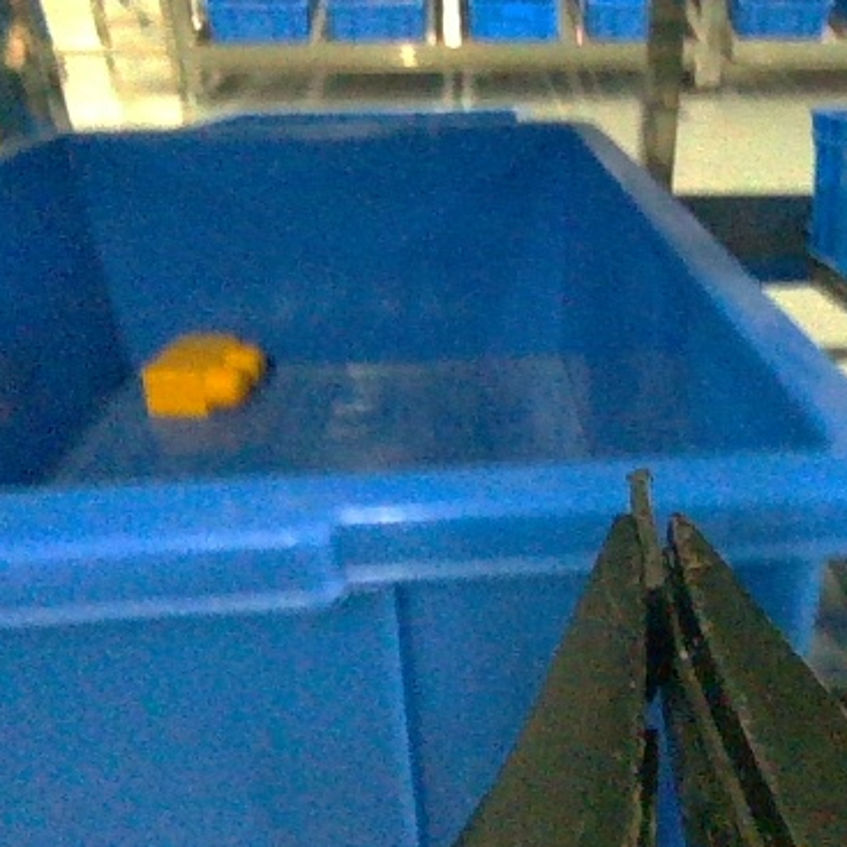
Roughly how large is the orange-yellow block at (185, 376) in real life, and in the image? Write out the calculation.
Actual size: about 7.6 cm
Endpoints: (141, 376), (266, 376)
Size in pixels = 266 - 141 = 125 px
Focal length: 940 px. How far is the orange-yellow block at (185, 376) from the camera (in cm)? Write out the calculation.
Depth = focal length * actual size / size in pixels = 940 * 7.6 / 125 = 57.2 cm
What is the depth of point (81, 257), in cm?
58.7
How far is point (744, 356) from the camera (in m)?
0.255
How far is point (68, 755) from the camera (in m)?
0.196
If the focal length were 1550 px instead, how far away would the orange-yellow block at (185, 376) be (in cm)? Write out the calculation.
Depth = focal length * actual size / size in pixels = 1550 * 7.6 / 125 = 94.2 cm
